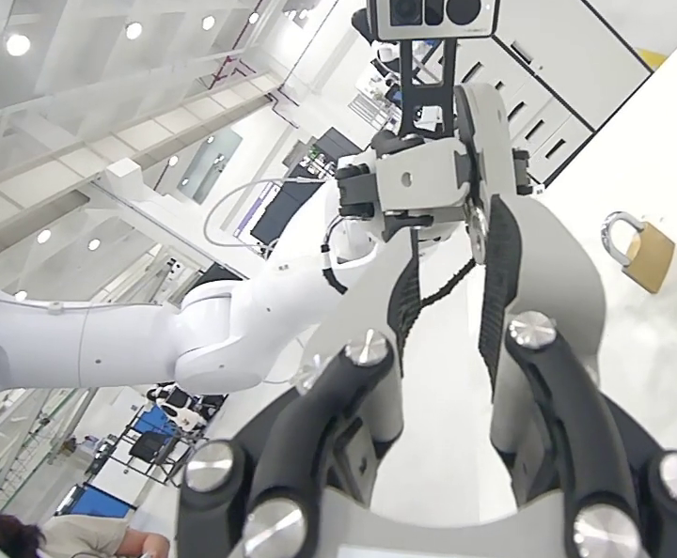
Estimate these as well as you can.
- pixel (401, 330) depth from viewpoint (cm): 11.4
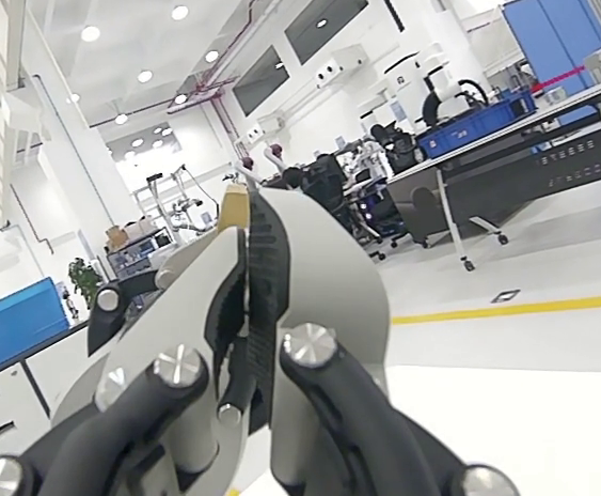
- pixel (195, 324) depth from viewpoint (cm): 11.4
